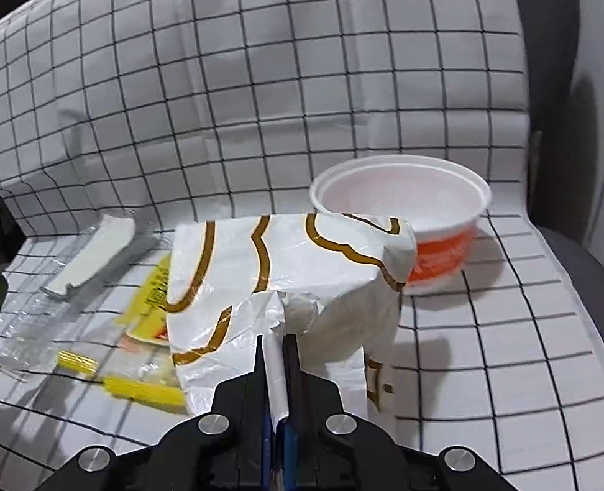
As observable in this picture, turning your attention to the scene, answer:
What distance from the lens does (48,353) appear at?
0.922ft

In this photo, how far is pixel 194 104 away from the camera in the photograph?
1.207ft

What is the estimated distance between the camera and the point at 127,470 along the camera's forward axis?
63 millimetres

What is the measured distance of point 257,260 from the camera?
5.75 inches

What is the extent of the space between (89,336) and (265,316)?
0.812 ft

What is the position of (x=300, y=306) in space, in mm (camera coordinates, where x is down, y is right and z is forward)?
(20, 0, 127)

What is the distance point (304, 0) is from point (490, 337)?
13.20 inches

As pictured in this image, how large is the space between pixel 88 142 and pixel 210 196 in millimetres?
161

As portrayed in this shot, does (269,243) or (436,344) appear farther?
(436,344)

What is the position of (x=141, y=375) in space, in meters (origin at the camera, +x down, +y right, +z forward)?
(0.093, -0.113, 0.245)

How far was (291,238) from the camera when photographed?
0.153 m

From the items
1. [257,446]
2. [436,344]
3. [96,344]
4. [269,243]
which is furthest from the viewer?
[96,344]

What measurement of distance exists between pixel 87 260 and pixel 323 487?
0.410m

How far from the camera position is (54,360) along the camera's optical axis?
0.886 feet

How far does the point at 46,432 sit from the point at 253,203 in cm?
31.2

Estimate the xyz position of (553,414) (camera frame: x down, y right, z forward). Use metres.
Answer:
(0.102, 0.159, 0.183)

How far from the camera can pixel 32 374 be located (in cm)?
26.0

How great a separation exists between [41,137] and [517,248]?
0.546 m

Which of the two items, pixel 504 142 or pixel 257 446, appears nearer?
pixel 257 446

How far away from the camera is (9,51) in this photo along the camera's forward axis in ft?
1.134

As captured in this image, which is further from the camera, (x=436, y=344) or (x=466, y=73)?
(x=466, y=73)

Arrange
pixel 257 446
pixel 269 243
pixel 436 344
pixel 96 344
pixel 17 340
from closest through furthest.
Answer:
pixel 257 446, pixel 269 243, pixel 436 344, pixel 96 344, pixel 17 340

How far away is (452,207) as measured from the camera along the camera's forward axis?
0.326 m
